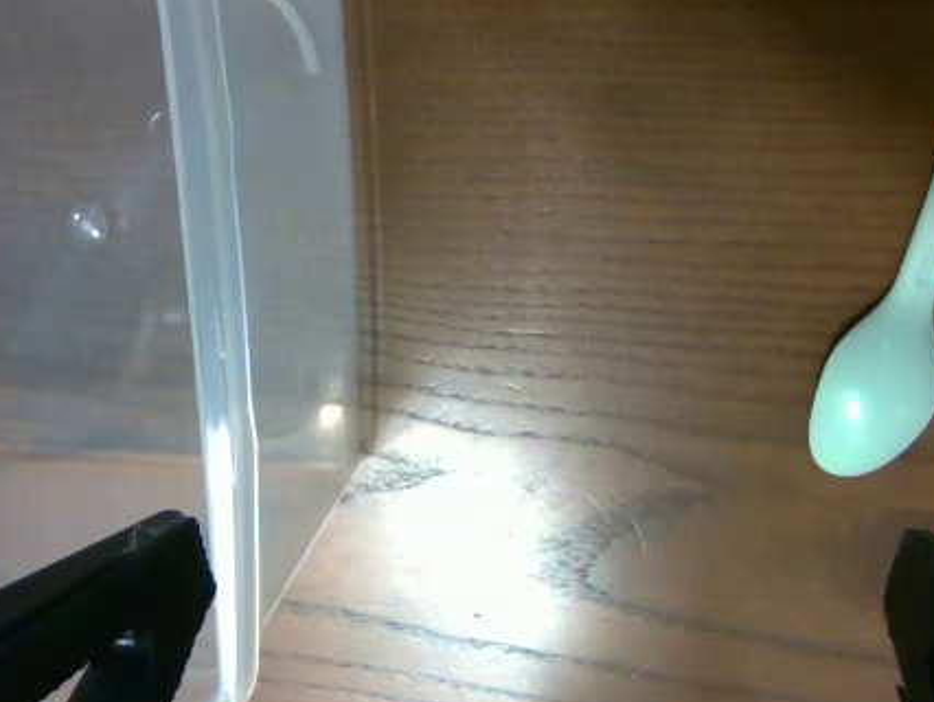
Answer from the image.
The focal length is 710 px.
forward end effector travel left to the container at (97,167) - 143 mm
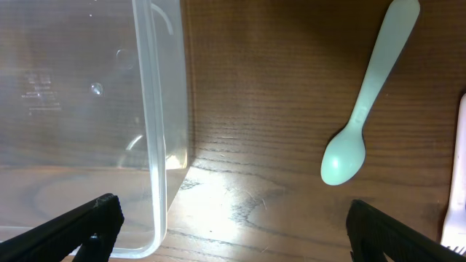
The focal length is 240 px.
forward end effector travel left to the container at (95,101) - 140 mm
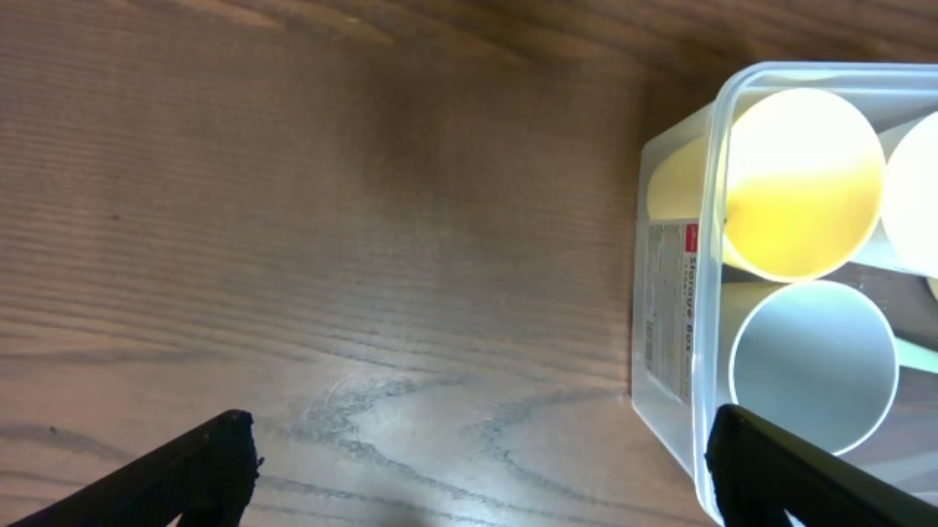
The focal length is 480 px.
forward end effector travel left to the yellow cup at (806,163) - 144 mm
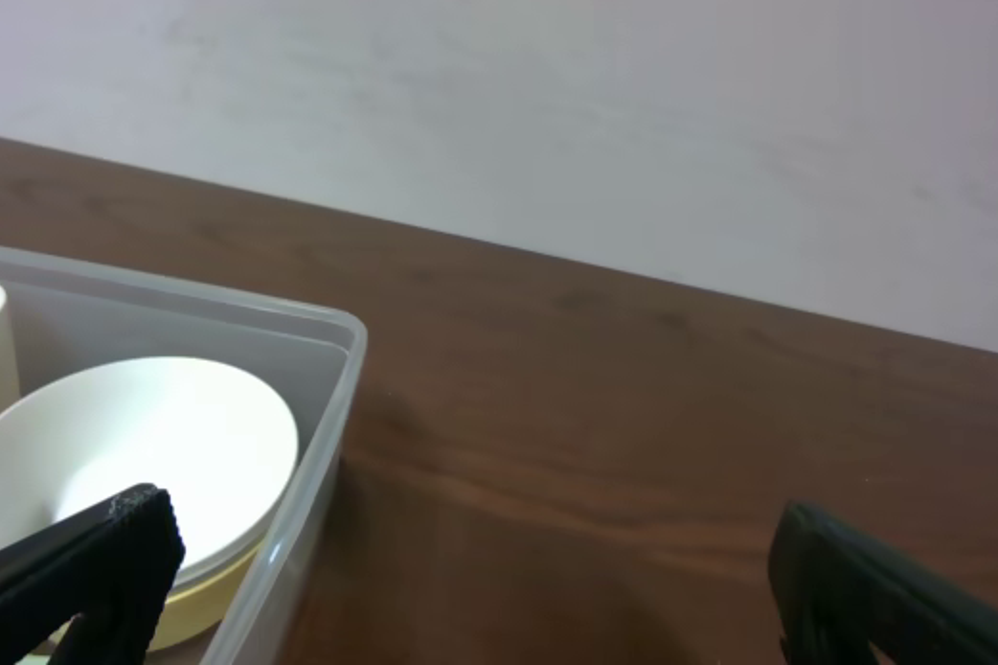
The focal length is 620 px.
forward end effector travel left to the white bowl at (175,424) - 158 mm
